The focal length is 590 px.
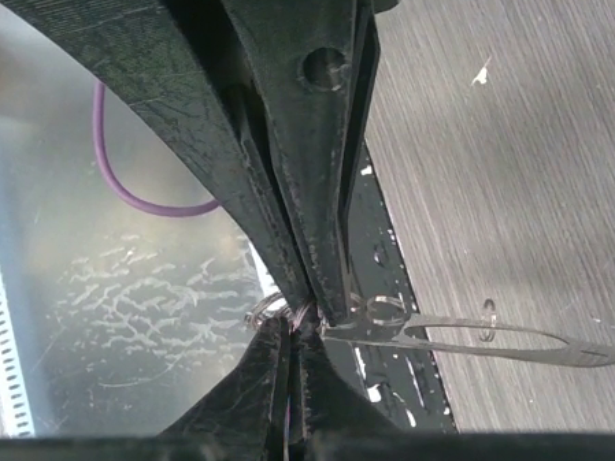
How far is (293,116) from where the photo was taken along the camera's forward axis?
112mm

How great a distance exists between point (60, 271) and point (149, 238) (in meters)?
0.131

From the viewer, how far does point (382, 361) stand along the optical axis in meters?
0.464

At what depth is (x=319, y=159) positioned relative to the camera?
0.120 metres

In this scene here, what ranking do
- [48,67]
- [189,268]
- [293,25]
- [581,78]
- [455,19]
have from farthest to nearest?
[48,67] > [189,268] > [455,19] > [581,78] > [293,25]

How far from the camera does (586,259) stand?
40.1 centimetres

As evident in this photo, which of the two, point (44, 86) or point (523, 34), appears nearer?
point (523, 34)

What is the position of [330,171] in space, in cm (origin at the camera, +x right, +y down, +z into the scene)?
(0.5, -1.2, 12.3)

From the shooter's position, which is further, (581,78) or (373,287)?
(373,287)

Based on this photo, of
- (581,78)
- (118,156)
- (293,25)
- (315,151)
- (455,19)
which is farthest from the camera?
(118,156)

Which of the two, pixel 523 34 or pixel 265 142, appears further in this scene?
pixel 523 34

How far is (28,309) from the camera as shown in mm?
655

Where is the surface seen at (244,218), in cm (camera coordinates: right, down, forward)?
(-1.4, -0.3, 13.2)

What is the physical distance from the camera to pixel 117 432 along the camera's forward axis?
0.586 meters

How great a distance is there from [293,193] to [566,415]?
356mm

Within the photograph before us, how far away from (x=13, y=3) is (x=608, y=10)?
41.8 centimetres

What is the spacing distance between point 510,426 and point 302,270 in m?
0.337

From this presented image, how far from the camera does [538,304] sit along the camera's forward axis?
16.26 inches

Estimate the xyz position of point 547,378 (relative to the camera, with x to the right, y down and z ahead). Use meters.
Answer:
(0.167, 0.103, 0.408)

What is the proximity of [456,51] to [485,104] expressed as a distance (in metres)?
0.047

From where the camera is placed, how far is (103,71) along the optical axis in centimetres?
9.9

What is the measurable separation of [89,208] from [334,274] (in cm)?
52.8

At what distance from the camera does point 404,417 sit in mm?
453
